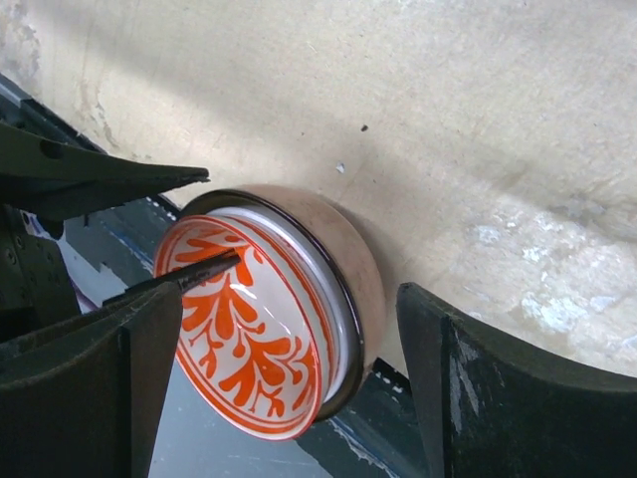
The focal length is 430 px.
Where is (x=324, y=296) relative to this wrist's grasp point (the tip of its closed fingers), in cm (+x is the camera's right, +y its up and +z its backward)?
(1.3, -0.6, -3.3)

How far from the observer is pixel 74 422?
0.07 metres

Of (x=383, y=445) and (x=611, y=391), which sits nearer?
(x=611, y=391)

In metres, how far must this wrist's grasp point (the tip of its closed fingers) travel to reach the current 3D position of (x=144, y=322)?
0.05

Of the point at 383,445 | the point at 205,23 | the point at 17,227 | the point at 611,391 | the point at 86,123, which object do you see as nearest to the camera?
the point at 611,391

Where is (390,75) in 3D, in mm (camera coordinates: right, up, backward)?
(33, 76, -204)

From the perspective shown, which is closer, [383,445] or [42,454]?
[42,454]

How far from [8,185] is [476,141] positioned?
18.1 cm

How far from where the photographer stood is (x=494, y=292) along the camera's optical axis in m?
0.21

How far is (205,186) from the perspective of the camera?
30.5 centimetres

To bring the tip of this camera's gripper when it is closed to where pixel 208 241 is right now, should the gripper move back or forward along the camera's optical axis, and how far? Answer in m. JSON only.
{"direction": "forward", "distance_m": 0.064}

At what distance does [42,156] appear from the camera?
0.472ft

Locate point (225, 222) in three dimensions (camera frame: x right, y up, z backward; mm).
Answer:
(-41, 7, -186)

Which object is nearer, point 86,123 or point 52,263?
point 52,263

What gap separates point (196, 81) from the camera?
0.28m

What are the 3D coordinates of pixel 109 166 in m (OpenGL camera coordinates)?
(-0.083, 0.029, -0.168)

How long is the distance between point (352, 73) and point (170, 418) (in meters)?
0.40

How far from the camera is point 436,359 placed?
11.1 cm

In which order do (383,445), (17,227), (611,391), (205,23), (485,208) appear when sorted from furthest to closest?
(383,445), (205,23), (485,208), (17,227), (611,391)

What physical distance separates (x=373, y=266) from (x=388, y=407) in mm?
109

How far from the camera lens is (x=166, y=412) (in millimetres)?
451

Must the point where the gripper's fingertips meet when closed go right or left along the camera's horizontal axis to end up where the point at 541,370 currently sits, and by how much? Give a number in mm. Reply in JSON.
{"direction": "right", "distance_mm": 49}

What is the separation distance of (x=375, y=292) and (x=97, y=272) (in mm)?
346

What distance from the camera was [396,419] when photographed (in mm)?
269

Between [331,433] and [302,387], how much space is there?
0.340ft

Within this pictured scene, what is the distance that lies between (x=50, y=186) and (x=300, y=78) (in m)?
0.14

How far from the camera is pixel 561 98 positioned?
170 mm
